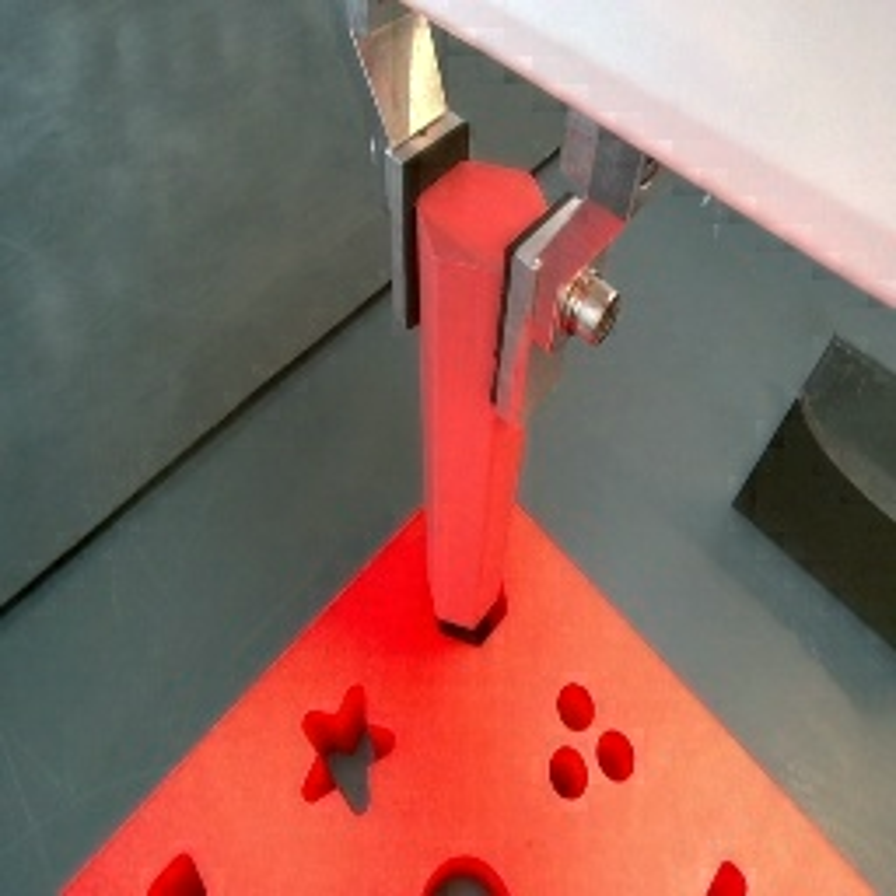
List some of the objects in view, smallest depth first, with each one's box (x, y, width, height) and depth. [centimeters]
1. red board with holes: [66, 511, 806, 385], 23.0 cm
2. black block: [735, 340, 161, 308], 27.3 cm

